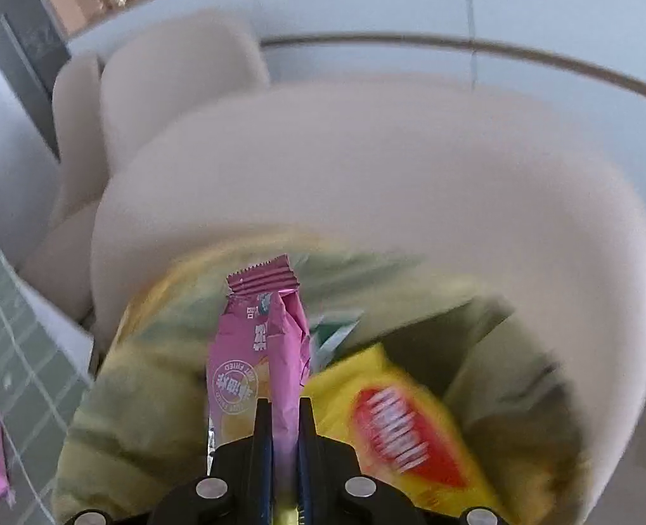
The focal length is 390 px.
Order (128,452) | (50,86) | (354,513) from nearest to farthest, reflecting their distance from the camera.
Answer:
(354,513)
(128,452)
(50,86)

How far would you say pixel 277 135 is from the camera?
0.197m

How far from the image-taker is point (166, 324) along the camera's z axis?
18.7 centimetres

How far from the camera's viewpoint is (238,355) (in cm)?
13.2

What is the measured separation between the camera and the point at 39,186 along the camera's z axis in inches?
68.94

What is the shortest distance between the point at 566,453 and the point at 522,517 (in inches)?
1.14

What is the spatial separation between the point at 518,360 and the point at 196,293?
158mm

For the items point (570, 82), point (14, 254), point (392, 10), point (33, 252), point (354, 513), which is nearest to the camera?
point (354, 513)

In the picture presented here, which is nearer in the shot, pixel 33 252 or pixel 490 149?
pixel 490 149

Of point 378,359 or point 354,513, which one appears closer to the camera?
point 354,513

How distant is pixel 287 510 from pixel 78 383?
21.1 cm

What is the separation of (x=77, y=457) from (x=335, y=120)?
19.6 cm

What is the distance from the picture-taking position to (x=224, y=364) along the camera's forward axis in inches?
5.33

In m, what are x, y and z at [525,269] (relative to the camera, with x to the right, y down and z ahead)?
(0.097, 0.000, 0.170)

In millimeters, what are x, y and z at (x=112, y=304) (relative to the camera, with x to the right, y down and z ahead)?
(-144, 26, 241)

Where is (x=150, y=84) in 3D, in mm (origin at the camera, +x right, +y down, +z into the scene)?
(-330, -368, 675)

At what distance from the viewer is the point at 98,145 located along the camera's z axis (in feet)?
2.928

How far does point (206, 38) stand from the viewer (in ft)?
2.038

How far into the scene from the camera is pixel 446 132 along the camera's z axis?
0.172 meters

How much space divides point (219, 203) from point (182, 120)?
5.6cm

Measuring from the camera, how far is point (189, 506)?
2.47 inches

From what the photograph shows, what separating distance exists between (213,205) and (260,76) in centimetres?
52.2

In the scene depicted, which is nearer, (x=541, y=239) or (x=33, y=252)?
(x=541, y=239)
